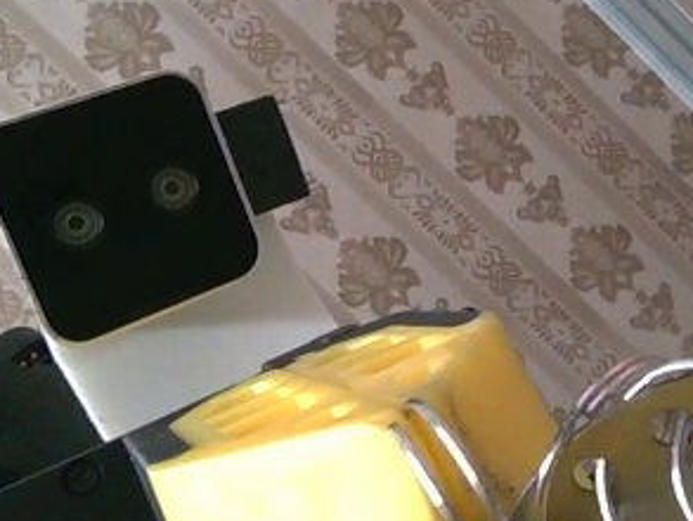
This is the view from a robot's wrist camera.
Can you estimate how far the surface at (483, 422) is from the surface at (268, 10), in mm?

They're about 697 millimetres apart.

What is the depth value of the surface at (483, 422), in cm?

Roughly 10 centimetres.

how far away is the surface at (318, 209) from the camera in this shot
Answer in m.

Its depth is about 0.75 metres.

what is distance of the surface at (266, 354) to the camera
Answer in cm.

Roughly 18 centimetres.

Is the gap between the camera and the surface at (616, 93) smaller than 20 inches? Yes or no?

no

